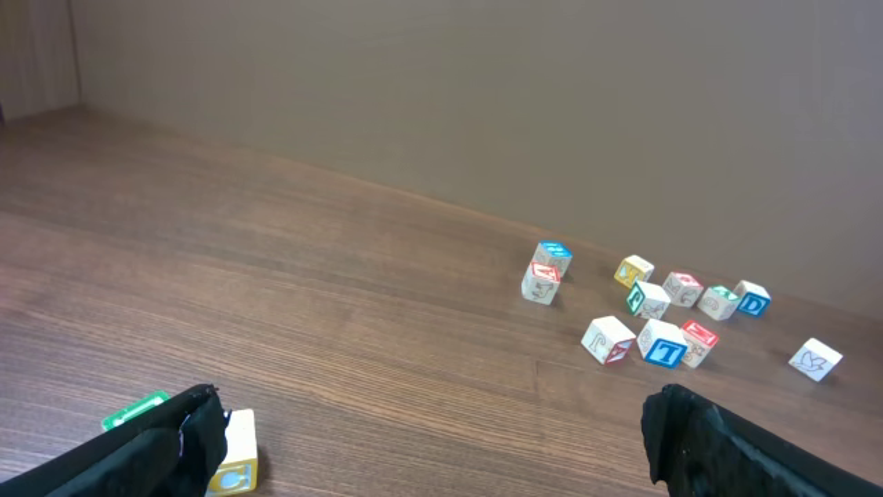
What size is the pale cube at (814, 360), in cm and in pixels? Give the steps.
Physical span ≈ 3.6 cm
Endpoints: (805, 374), (825, 346)
Span in pixels = √((825 − 805)² + (374 − 346)²) = 34 px
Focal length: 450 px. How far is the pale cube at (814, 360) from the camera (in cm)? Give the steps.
Distance from the camera = focal length × physical span / span in pixels = 450 × 3.6 / 34 = 47.6 cm
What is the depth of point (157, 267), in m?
0.365
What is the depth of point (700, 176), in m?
0.574
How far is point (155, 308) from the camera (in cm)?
32.5
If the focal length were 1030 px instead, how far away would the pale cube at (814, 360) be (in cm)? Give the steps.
Distance from the camera = focal length × physical span / span in pixels = 1030 × 3.6 / 34 = 109.1 cm
